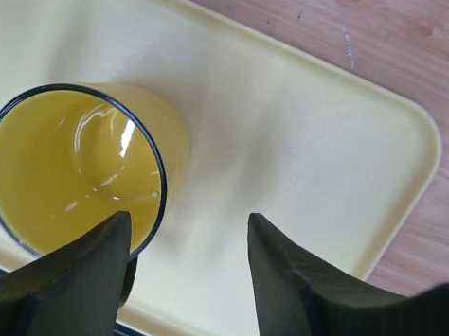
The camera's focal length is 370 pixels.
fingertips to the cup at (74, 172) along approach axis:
0.07 m
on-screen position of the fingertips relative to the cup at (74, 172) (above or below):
below
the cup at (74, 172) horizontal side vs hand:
left
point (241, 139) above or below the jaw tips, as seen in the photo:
above
